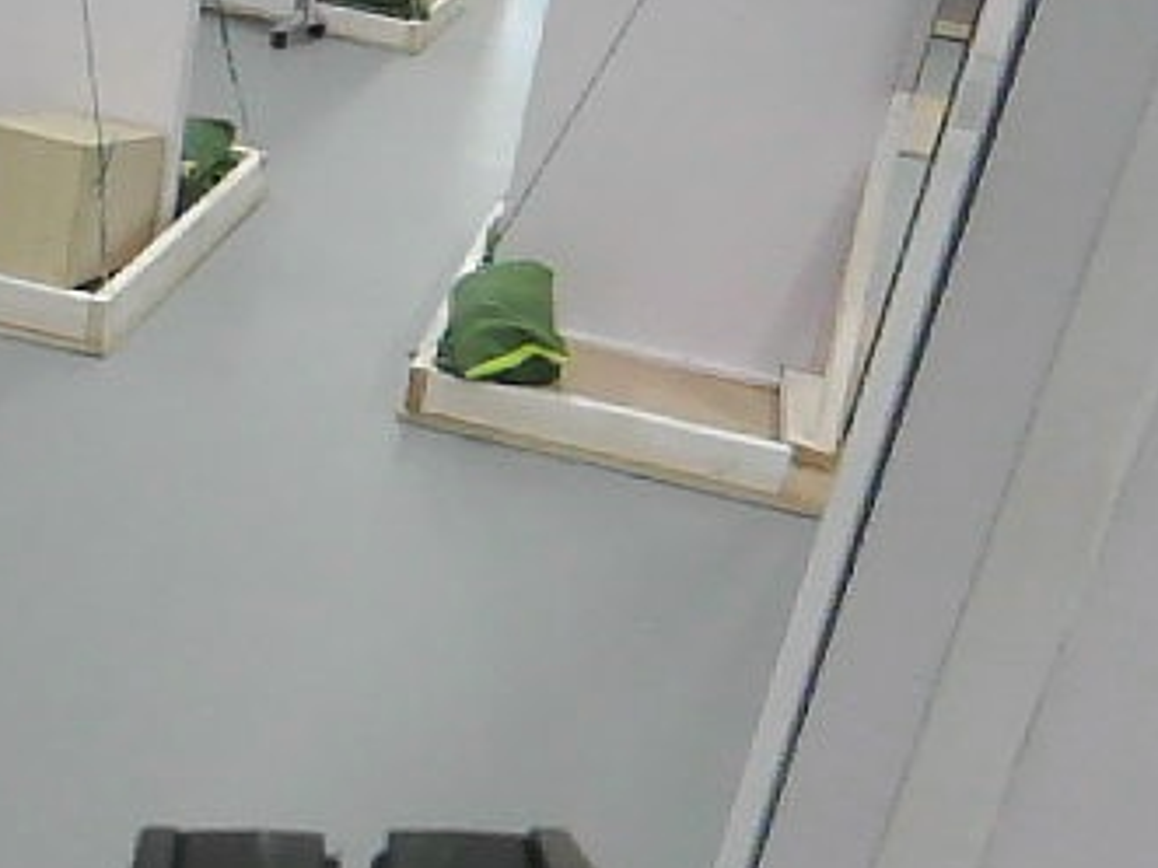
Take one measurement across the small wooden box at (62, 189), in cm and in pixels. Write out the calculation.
Real size: about 29.2 cm
Edge pixels: (52, 281), (71, 114)
Size in the image = sqrt((71 - 52)^2 + (281 - 114)^2) = 168 px
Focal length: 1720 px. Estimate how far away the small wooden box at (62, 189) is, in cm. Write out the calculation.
Depth = focal length * real size / size in the image = 1720 * 29.2 / 168 = 299.0 cm
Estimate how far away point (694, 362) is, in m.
3.172
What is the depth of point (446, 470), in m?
2.616
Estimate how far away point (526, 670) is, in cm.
214.2
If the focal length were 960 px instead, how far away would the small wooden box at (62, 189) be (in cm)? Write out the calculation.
Depth = focal length * real size / size in the image = 960 * 29.2 / 168 = 166.9 cm
